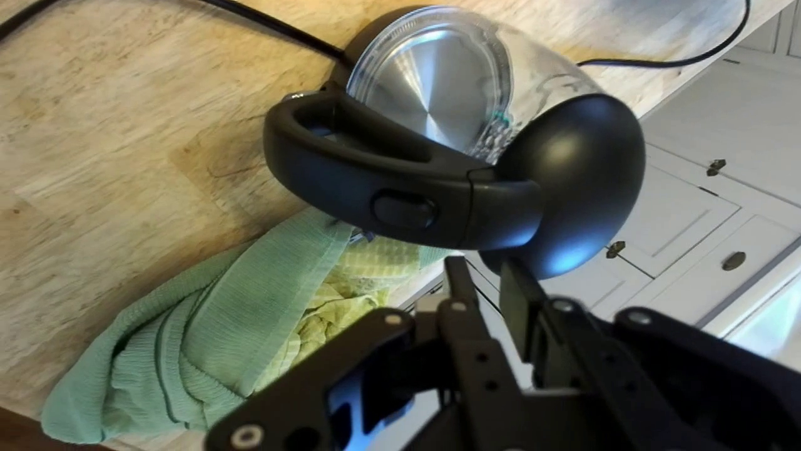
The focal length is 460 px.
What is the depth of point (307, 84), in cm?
36.0
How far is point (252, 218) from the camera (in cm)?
39.7
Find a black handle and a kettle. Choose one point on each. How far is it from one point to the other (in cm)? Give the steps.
Black handle: at (388, 180), depth ≈ 21.0 cm
Kettle: at (427, 163), depth ≈ 22.5 cm
Offset across the image ≈ 2.1 cm
Depth offset = 22.5 − 21.0 = 1.5 cm
Straight-line distance = √(offset across the image² + depth offset²) = √(2.1² + 1.5²) = 2.6 cm
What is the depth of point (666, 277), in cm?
138.7
